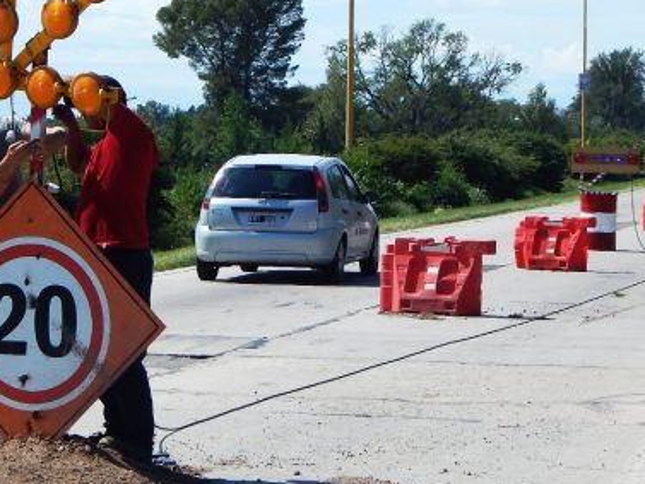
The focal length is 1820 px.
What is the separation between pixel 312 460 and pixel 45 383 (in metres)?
1.60

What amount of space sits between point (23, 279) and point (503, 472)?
2579 millimetres

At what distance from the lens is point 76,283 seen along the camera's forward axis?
27.4ft

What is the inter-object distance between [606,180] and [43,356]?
234ft

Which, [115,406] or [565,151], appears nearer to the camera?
[115,406]

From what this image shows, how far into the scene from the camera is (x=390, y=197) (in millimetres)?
53675

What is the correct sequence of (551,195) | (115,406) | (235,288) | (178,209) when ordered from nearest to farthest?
(115,406), (235,288), (178,209), (551,195)

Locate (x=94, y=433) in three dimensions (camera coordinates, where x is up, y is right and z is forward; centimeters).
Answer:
(-101, -120, 965)

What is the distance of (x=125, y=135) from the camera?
8587 millimetres

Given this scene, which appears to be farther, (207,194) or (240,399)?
(207,194)

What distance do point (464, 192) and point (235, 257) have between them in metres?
39.5

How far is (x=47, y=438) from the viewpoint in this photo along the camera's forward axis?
845cm

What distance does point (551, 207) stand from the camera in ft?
179

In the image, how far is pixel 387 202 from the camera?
170 ft

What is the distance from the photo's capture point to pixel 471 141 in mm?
66650

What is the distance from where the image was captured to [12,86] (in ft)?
27.9

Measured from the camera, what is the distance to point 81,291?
8.37 metres

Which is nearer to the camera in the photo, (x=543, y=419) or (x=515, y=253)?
(x=543, y=419)

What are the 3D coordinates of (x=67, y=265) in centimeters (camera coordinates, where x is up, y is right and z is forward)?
(-11, -117, 836)

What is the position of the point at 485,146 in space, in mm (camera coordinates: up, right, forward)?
(3515, 5965, 66646)

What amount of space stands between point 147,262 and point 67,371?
731 mm

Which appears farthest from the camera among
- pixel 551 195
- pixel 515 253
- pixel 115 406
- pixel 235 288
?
pixel 551 195

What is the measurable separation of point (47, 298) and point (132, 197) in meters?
0.65
